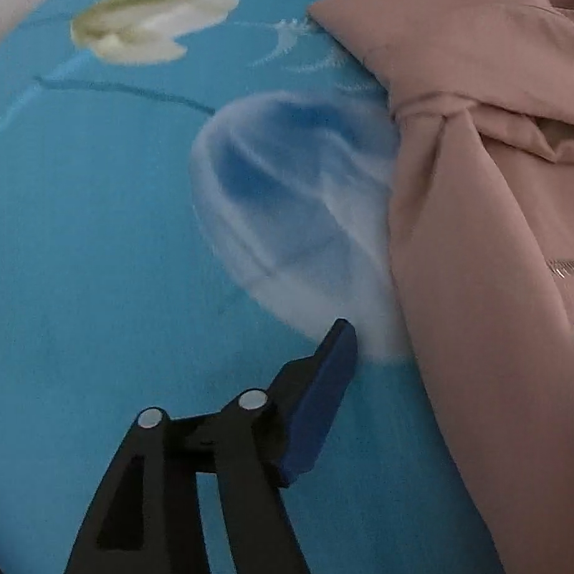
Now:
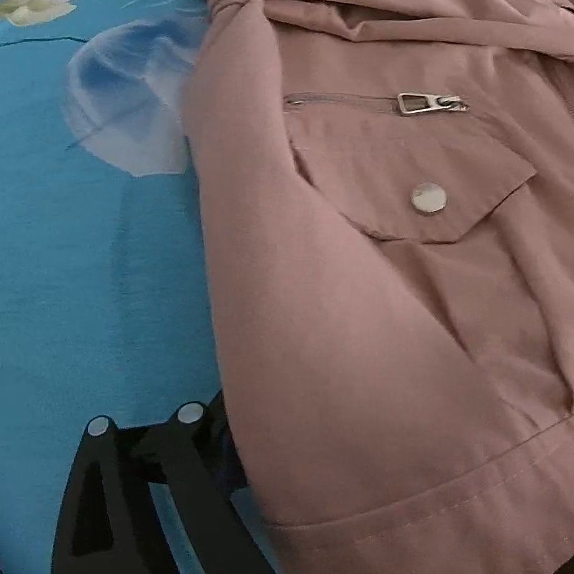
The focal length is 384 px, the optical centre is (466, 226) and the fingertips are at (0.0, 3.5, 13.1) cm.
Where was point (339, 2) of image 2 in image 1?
[540, 116]
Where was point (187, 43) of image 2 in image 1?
[367, 147]
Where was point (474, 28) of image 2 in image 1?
out of view
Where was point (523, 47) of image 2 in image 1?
out of view
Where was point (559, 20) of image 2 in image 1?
out of view
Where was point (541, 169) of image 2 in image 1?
out of view
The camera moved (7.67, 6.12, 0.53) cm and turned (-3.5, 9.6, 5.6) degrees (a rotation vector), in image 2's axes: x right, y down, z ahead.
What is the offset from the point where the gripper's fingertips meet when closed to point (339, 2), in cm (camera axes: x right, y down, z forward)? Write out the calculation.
Same point in image 1: (540, 116)
Lens distortion: too large to triangulate
Depth ≈ 19.1 cm
Right of the camera ≈ -7.5 cm
Down from the camera ≈ -13.3 cm
Offset = (right, down, depth) - fingertips = (-7.5, -13.3, 19.1) - (0.0, 3.5, 13.1) = (-7.5, -16.8, 6.0) cm
Between the fingers? no
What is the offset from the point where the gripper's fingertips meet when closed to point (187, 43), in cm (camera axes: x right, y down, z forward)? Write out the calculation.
Same point in image 1: (367, 147)
Lens distortion: too large to triangulate
Depth ≈ 15.6 cm
Right of the camera ≈ -15.7 cm
Down from the camera ≈ -10.3 cm
Offset = (right, down, depth) - fingertips = (-15.7, -10.3, 15.6) - (0.0, 3.5, 13.1) = (-15.7, -13.8, 2.5) cm
Between the fingers? no
